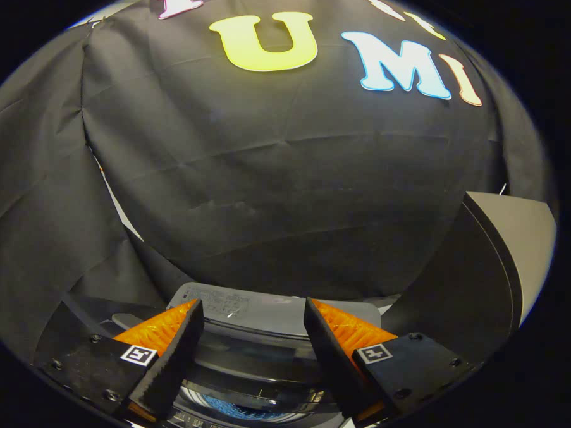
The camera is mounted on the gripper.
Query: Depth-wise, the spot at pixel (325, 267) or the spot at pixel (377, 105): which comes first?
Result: the spot at pixel (377, 105)
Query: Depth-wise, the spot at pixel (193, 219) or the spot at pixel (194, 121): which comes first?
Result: the spot at pixel (194, 121)
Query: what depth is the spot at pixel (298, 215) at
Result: approximately 54.6 cm
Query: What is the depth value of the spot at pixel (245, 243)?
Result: approximately 58.9 cm
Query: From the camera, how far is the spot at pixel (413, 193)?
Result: approximately 50.9 cm
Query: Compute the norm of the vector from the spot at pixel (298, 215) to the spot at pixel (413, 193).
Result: approximately 34.6 cm
